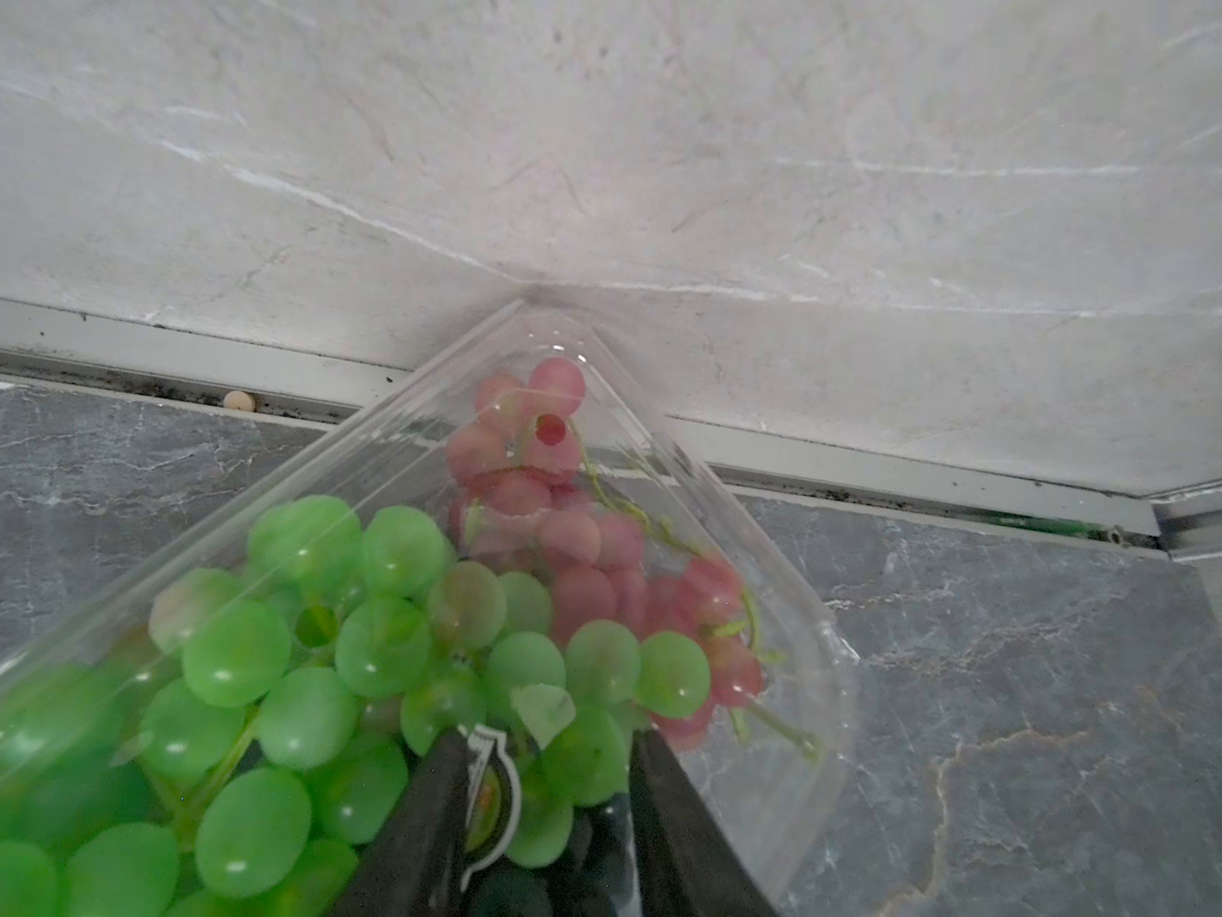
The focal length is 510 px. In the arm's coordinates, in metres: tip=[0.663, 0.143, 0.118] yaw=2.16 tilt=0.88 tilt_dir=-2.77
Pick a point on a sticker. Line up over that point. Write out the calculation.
Sticker: pixel (496, 793)
Spot straight below the gripper: (491, 719)
Gap right in the image: about -0.014 m
Gap up in the image: about -0.004 m
Image right, in the arm's axes = (cos(yaw), sin(yaw)) = (cos(2.16), sin(2.16)) = (-0.556, 0.831)
Image up, in the arm's axes = (-sin(yaw), cos(yaw)) = (-0.831, -0.556)
Move = gap right * image right + gap up * image up = -0.014 * (-0.556, 0.831) + (-0.004) * (-0.831, -0.556) = (0.011, -0.009) m
Goal = tip + move = (0.663, 0.143) + (0.011, -0.009) = (0.674, 0.134) m
Distance to move = sqrt(0.011^2 + (-0.009)^2) = 0.014 m
Lined up before the move (within 0.02 m)? 0.014 < 0.02, so yes
